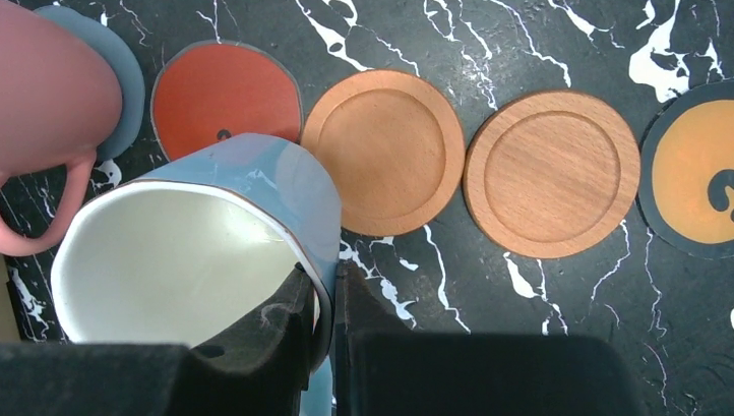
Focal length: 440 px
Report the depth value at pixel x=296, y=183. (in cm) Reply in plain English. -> Pixel x=296, y=183 lies at roughly 15.3 centimetres from the camera.
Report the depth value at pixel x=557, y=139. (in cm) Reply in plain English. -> Pixel x=557, y=139 lies at roughly 23.4 centimetres from the camera.
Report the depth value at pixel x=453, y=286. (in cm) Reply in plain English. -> Pixel x=453, y=286 lies at roughly 25.8 centimetres from the camera.
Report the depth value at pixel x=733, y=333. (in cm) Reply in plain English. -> Pixel x=733, y=333 lies at roughly 25.3 centimetres from the camera.
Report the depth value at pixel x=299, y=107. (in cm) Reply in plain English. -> Pixel x=299, y=107 lies at roughly 24.3 centimetres from the camera.
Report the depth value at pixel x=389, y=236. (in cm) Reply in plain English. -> Pixel x=389, y=236 lies at roughly 25.6 centimetres from the camera.
